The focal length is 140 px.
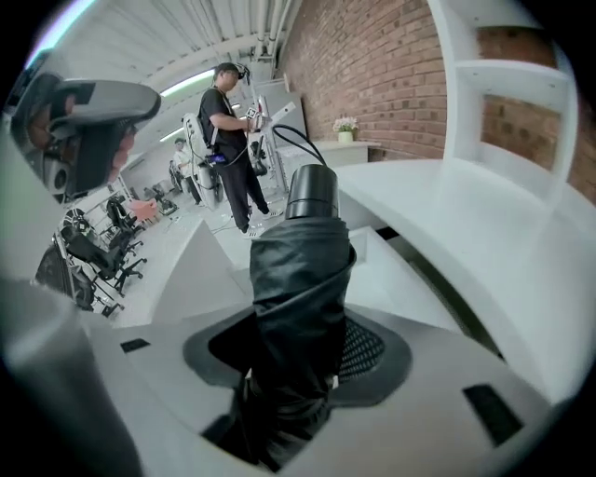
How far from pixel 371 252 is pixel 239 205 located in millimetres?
1175

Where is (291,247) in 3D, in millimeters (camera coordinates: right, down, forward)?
(-4, 6, 79)

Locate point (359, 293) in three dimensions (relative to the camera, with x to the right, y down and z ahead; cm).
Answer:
(11.6, 11.2, 24.7)

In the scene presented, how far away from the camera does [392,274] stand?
0.689ft

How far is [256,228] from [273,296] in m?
1.478

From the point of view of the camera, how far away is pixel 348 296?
247mm

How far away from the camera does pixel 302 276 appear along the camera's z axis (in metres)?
0.076

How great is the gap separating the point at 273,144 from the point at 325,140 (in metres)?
0.762

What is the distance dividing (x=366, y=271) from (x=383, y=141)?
0.880 metres

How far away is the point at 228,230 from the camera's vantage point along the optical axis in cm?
160.5

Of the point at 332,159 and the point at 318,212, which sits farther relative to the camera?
the point at 332,159

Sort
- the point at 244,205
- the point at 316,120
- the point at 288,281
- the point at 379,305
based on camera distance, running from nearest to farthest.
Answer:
the point at 288,281 → the point at 379,305 → the point at 244,205 → the point at 316,120

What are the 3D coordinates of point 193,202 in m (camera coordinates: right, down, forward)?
(-2.760, -0.864, 3.079)

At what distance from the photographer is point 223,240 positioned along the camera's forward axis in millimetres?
1464

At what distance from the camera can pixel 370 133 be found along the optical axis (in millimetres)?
778

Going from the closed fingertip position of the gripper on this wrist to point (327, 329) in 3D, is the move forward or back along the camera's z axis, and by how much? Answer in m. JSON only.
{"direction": "back", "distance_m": 0.031}

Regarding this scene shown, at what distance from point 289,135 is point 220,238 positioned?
1.641m

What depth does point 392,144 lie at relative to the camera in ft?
2.135

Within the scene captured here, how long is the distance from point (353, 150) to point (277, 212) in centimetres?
112.3

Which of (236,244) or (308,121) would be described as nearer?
(236,244)

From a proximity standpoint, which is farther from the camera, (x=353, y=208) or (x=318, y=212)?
(x=353, y=208)

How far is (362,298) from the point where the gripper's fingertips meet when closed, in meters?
0.194

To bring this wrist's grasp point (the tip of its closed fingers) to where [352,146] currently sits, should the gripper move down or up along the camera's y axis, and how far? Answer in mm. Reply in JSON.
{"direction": "up", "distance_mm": 572}

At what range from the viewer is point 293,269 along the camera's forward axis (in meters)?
0.077

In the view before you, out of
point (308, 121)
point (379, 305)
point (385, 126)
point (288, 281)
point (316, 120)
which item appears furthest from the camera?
point (308, 121)

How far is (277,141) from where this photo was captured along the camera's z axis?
1.711 metres

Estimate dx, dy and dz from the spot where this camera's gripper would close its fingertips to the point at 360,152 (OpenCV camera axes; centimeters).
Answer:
(37.7, -55.8, 62.8)
